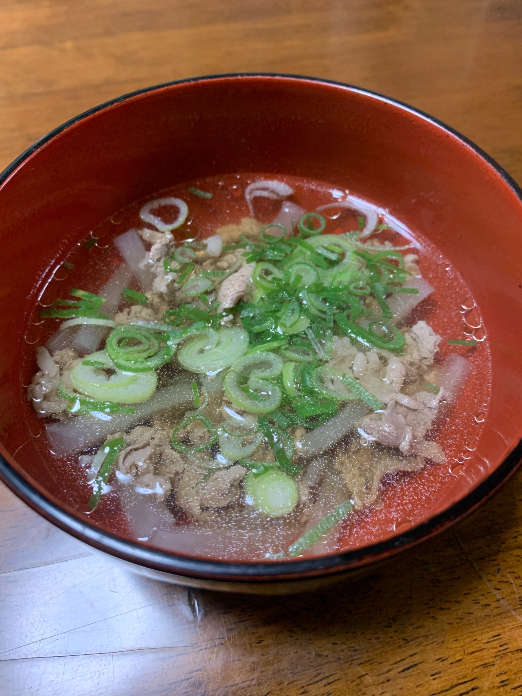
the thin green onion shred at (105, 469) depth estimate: 123 millimetres.
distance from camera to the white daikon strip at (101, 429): 127 millimetres.
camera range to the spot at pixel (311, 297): 142 millimetres.
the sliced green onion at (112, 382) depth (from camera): 131 millimetres.
